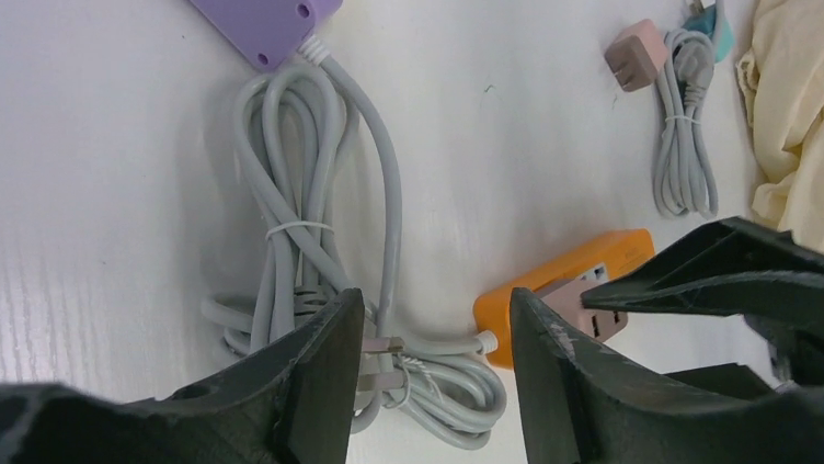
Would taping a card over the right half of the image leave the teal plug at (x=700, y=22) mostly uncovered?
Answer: No
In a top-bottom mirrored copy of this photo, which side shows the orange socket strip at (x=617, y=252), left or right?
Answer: Right
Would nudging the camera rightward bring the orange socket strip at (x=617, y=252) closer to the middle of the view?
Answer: Yes
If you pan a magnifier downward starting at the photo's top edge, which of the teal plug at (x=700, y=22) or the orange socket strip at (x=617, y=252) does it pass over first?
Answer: The teal plug
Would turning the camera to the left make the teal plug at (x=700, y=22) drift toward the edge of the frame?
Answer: Yes
